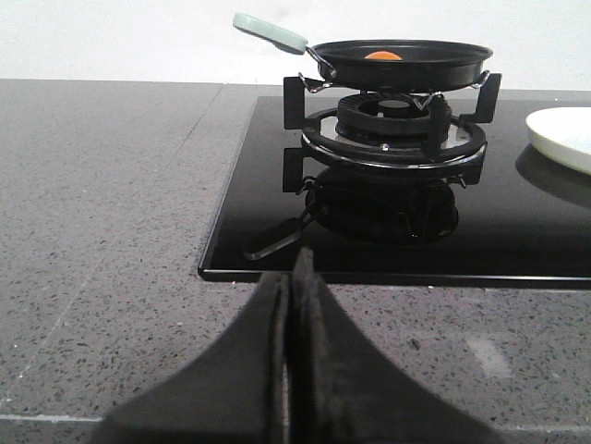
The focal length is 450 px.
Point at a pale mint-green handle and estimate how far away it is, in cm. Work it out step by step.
Pixel: (270, 31)
Endpoints: (234, 18), (306, 49)
Size in the image = sqrt((306 - 234)^2 + (49 - 18)^2) = 78 px
Real size: about 6.3 cm
Distance from the camera = focal length * real size / size in the image = 450 * 6.3 / 78 = 36.3 cm
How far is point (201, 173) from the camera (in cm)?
38.6
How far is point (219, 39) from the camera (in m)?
0.680
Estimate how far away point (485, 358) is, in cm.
20.0
